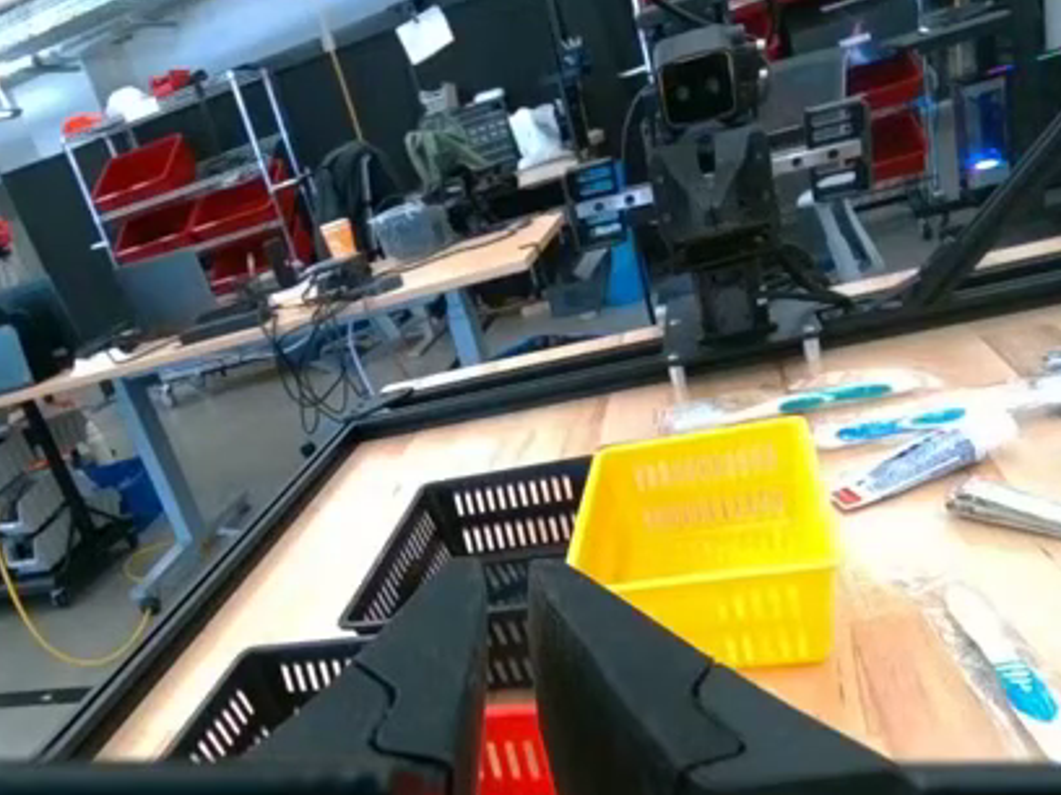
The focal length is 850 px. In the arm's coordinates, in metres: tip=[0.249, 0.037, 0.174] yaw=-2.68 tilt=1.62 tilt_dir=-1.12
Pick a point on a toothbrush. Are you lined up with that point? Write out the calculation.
Toothbrush: at (1033, 705)
Going straight down, the gripper lands: below the image
Gap right in the image ≈ 0.163 m
Gap up in the image ≈ 0.159 m
Image right, in the arm's axes = (cos(yaw), sin(yaw)) = (cos(-2.68), sin(-2.68)) = (-0.895, -0.445)
Image up, in the arm's axes = (-sin(yaw), cos(yaw)) = (0.445, -0.895)
Move = gap right × image right + gap up × image up = 0.163 × (-0.895, -0.445) + 0.159 × (0.445, -0.895) = (-0.075, -0.215) m
New position = tip + move = (0.249, 0.037) + (-0.075, -0.215) = (0.174, -0.178) m
Length of the move = √((-0.075)² + (-0.215)²) = 0.228 m
Lined up (within 0.02 m)? 0.228 ≥ 0.02, so no
